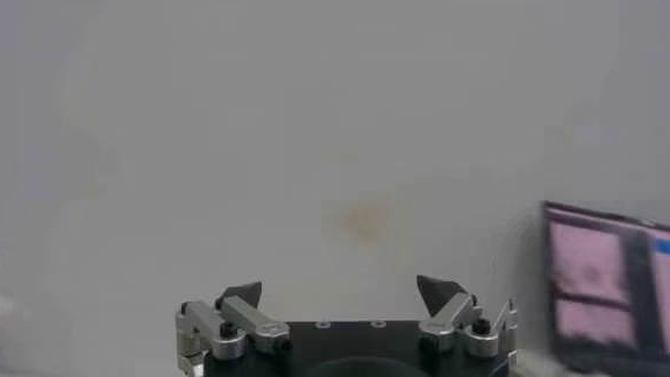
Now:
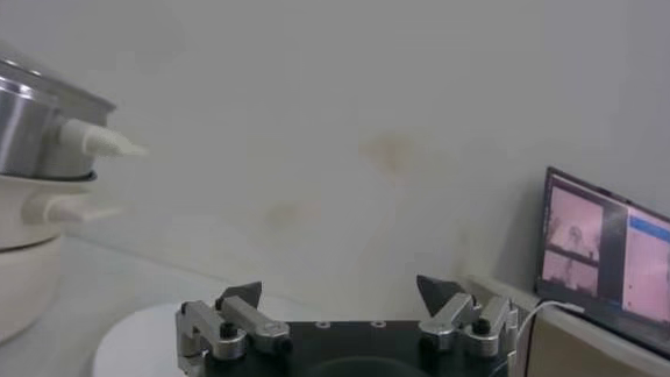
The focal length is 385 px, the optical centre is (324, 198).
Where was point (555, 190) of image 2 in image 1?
[554, 226]
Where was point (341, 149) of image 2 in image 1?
[302, 226]
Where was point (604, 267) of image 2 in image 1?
[637, 308]
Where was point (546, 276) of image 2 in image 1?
[565, 332]
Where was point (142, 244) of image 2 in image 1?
[96, 372]
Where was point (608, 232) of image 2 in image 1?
[632, 264]
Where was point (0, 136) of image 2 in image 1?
out of view
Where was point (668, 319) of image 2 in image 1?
out of view
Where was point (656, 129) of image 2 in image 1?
[660, 135]
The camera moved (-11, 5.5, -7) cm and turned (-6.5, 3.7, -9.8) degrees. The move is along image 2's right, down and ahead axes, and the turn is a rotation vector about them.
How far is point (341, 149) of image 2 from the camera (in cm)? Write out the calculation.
Same point in image 1: (302, 226)
Lens distortion: small
Without the rotation = (302, 226) rotated by (6.5, -3.7, 9.8) degrees = (276, 176)
Parallax in x = 276 - 341 = -65 px
Pixels from centre = 276 - 324 = -48 px
Depth = (focal length * move right - pixels from centre * move ahead) / parallax = (385 * (-11) - (-48) * (-7)) / (-65) = (-4235 - 336) / (-65) = -4571 / (-65) = 70.3 cm
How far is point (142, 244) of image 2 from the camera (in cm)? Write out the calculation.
Same point in image 1: (96, 372)
Lens distortion: small
Without the rotation = (96, 372) rotated by (6.5, -3.7, 9.8) degrees = (48, 285)
Parallax in x = 48 - 142 = -94 px
Pixels from centre = 48 - 324 = -276 px
Depth = (focal length * move right - pixels from centre * move ahead) / parallax = (385 * (-11) - (-276) * (-7)) / (-94) = (-4235 - 1932) / (-94) = -6167 / (-94) = 65.6 cm
